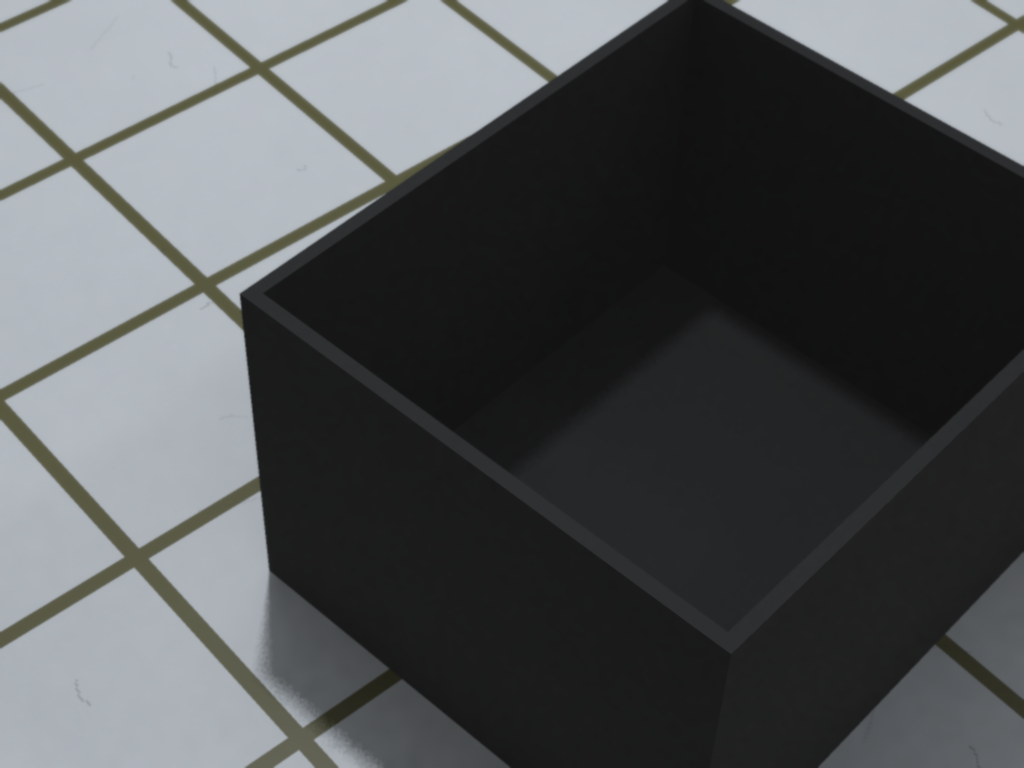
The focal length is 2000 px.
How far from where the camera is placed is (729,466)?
1.364 ft

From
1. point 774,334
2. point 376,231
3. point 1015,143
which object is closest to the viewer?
point 376,231

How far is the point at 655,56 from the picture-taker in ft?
1.314

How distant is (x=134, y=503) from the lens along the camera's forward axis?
40.9 centimetres

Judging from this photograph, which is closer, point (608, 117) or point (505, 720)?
point (505, 720)

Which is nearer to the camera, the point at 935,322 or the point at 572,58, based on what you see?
the point at 935,322

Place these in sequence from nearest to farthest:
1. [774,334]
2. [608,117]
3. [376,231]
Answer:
[376,231] < [608,117] < [774,334]

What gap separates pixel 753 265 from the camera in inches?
17.05

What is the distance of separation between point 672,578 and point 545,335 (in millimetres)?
64

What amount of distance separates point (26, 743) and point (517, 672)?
95mm

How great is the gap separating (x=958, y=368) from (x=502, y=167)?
0.103 metres

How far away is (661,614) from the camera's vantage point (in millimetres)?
301

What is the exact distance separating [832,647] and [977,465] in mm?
41

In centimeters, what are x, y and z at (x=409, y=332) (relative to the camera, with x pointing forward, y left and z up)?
(38.5, 2.0, 1.0)

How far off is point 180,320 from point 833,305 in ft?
0.469

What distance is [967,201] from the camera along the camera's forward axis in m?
0.378

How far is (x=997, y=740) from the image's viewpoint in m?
0.376

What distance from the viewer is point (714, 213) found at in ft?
1.419

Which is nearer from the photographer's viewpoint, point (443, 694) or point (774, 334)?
point (443, 694)

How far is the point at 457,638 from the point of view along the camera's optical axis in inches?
13.98

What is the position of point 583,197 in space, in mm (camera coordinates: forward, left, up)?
(409, -15, 38)

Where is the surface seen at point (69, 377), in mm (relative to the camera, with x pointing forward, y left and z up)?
(432, 95, 1)

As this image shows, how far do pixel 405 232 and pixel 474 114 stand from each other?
0.135 meters
